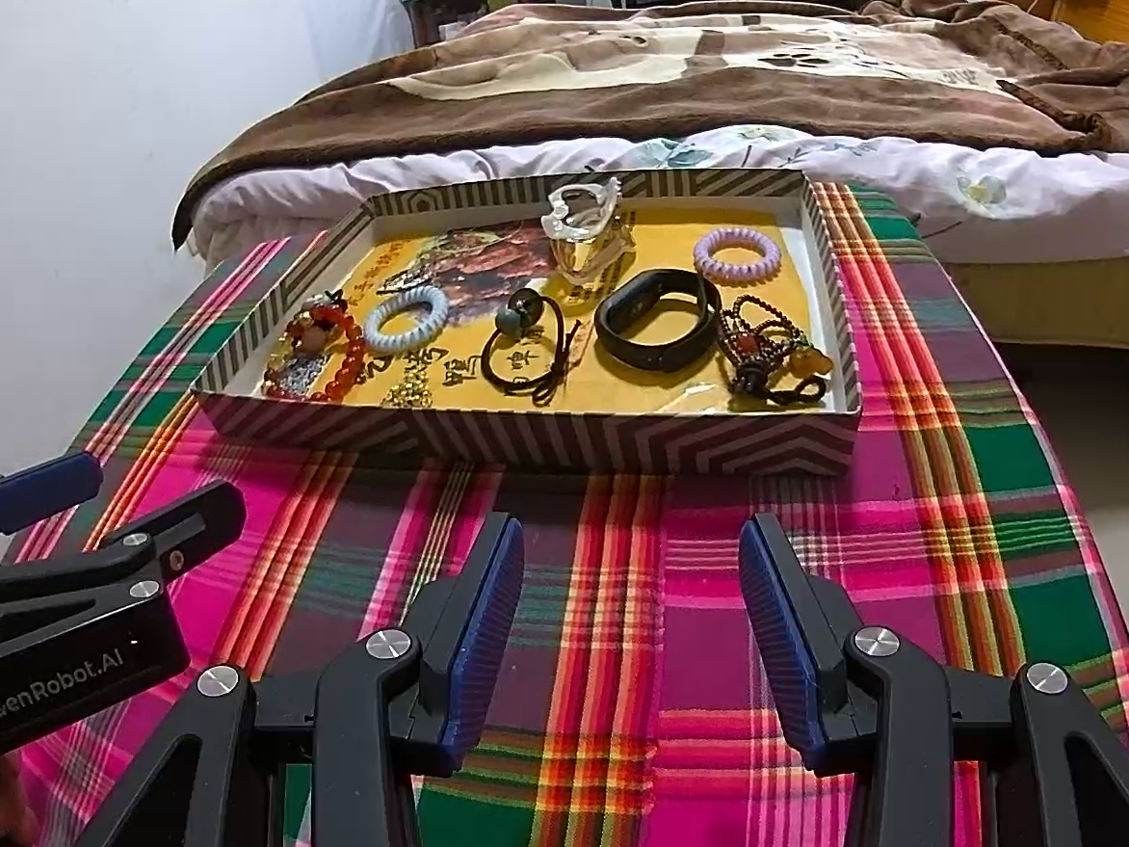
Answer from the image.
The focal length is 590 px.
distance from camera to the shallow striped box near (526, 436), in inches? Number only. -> 8.8
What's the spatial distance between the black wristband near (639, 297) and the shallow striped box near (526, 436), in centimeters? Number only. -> 10.3
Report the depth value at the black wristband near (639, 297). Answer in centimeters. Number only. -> 29.3
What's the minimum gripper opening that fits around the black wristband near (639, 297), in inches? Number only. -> 2.3
